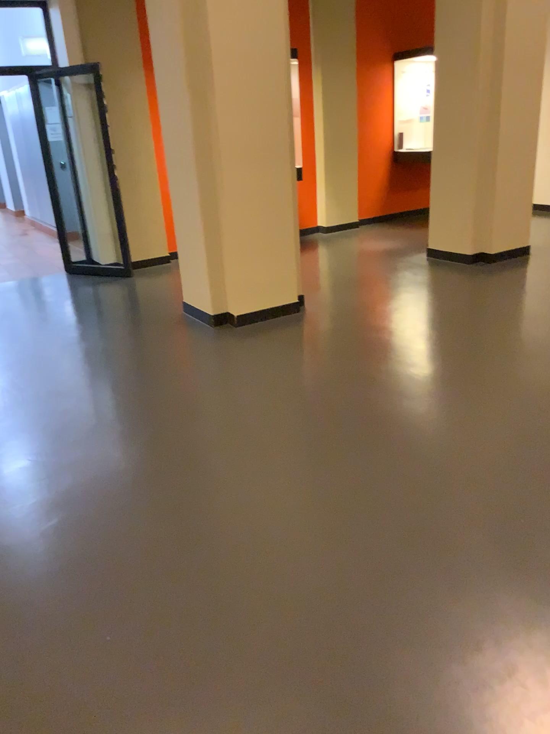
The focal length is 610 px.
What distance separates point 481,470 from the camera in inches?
98.5

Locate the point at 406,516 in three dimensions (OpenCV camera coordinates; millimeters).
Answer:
(493, 581, 2252)

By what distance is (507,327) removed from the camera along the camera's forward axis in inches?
162

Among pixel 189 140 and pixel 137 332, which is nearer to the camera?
pixel 189 140

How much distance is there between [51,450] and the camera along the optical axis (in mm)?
2908

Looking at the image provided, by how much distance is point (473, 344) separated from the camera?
3.84 m

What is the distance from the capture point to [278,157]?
171 inches

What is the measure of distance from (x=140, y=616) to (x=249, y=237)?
300cm

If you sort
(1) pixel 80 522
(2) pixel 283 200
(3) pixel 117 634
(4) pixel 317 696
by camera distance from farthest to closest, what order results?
(2) pixel 283 200
(1) pixel 80 522
(3) pixel 117 634
(4) pixel 317 696

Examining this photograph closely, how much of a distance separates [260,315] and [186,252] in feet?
2.41

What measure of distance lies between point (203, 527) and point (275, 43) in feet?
10.8

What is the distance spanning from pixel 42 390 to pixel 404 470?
2207 mm

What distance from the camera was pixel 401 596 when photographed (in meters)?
1.88

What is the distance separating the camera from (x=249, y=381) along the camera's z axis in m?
3.52

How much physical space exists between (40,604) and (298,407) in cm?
159

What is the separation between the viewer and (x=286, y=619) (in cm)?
182

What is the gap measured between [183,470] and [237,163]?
238 centimetres

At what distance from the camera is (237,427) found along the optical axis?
3.00 metres

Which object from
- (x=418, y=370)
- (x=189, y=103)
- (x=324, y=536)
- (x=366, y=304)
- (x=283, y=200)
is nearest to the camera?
(x=324, y=536)

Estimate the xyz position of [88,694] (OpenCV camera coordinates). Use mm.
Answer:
(-493, 891, 1620)

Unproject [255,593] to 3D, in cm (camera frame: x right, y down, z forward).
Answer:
(-6, 74, 193)

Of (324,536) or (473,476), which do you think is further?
(473,476)
